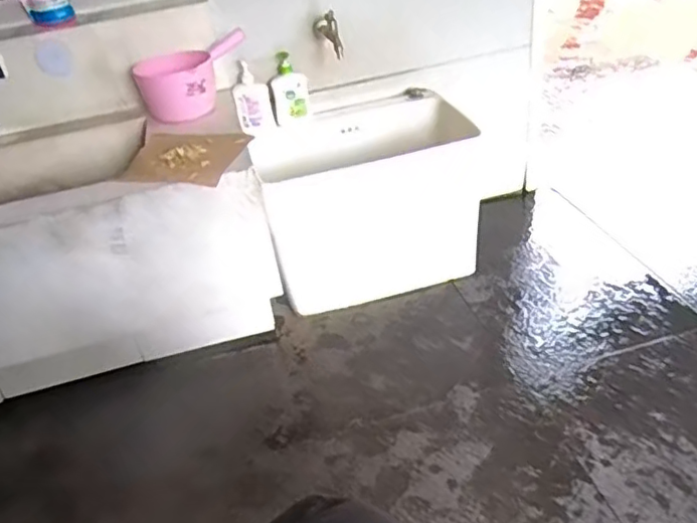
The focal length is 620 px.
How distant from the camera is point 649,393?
1.347 meters

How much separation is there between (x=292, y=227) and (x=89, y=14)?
69.4 cm

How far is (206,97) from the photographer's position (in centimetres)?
138.8

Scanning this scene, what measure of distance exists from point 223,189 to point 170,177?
3.93 inches

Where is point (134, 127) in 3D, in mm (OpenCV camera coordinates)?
(-510, -320, 1467)

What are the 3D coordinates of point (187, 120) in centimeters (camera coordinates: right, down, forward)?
(-35.2, -30.9, 134.5)

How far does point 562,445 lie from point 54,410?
1.159 m

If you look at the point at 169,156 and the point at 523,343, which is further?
the point at 523,343

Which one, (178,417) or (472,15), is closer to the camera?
(178,417)

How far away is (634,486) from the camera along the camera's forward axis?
1.153m

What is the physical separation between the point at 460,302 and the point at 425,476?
56.7cm

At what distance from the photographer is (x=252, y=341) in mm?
1615

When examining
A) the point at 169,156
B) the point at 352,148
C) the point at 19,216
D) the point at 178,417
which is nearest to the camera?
the point at 19,216

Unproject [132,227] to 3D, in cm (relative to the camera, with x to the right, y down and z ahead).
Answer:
(-39.8, -6.2, 113.4)

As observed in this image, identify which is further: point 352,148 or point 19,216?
point 352,148

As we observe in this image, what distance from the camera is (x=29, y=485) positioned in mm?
1410

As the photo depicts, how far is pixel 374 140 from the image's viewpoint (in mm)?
1764

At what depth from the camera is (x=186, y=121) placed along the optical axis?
4.408 feet

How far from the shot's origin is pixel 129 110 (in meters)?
1.472

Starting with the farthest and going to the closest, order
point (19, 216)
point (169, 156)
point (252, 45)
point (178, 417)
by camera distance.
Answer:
point (252, 45), point (178, 417), point (169, 156), point (19, 216)

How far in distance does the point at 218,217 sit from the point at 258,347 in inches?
20.05

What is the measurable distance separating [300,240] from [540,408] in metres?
0.705

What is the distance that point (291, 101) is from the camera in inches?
65.04
